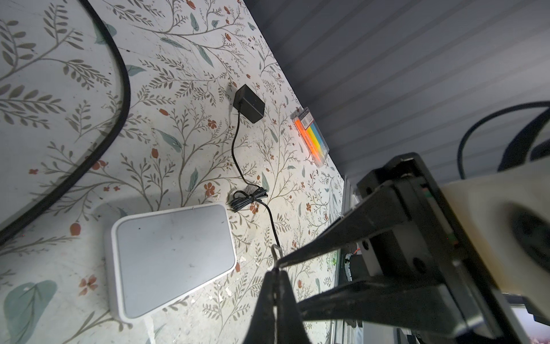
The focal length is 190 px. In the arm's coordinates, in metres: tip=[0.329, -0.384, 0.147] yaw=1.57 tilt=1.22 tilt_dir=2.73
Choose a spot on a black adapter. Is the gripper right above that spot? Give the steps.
Black adapter: at (249, 104)
Spot straight below the gripper: (173, 293)
Gap right in the picture ≈ 0.049 m
Gap up in the picture ≈ 0.249 m
Picture right, in the arm's axes = (cos(yaw), sin(yaw)) = (cos(1.57), sin(1.57)) = (0.001, 1.000)
Picture up, in the arm's axes = (-sin(yaw), cos(yaw)) = (-1.000, 0.001)
Move = gap right × picture right + gap up × picture up = 0.049 × (0.001, 1.000) + 0.249 × (-1.000, 0.001) = (-0.249, 0.049) m
New position = tip + move = (0.329, -0.384) + (-0.249, 0.049) = (0.080, -0.335) m
Length of the move = √((-0.249)² + 0.049²) = 0.254 m
Lined up (within 0.02 m)? 0.254 ≥ 0.02, so no
